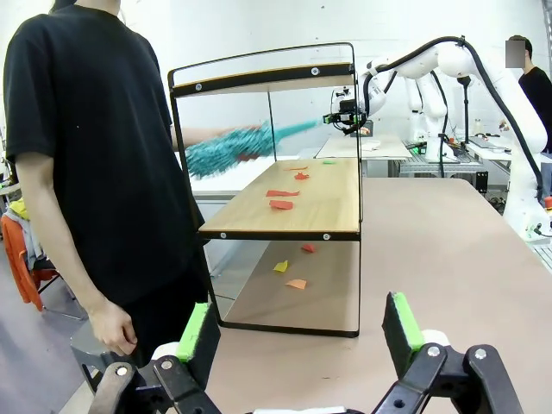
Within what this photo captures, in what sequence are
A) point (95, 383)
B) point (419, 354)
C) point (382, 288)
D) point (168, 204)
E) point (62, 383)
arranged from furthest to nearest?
point (62, 383) > point (95, 383) > point (168, 204) > point (382, 288) > point (419, 354)

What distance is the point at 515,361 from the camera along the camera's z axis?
11.55 inches

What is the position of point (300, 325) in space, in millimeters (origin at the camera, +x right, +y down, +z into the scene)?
(26, 151, 438)

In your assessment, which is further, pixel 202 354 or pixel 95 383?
pixel 95 383

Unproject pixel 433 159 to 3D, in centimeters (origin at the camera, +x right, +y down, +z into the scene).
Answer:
(97.0, -40.8, 181.6)

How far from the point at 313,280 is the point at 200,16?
2451 millimetres

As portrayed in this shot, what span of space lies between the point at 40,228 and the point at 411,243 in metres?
0.695

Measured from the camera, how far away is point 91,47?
0.399m

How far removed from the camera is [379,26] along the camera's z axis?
9.312ft

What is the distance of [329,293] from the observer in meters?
0.501

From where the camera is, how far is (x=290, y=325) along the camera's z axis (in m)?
0.441

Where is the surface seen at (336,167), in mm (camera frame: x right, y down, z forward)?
(110, -112, 620)

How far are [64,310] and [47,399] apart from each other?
840 millimetres

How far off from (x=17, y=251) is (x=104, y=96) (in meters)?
2.023

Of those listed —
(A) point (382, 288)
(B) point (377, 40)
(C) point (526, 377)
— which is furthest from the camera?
(B) point (377, 40)

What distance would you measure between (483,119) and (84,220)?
3818 mm

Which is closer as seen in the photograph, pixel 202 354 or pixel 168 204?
pixel 202 354

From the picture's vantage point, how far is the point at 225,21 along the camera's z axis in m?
2.506

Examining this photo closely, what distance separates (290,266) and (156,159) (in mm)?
333

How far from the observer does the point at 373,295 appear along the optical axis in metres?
0.480

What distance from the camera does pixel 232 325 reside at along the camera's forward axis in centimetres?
44.4

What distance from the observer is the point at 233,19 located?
8.730 ft

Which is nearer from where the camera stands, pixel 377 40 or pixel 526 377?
pixel 526 377
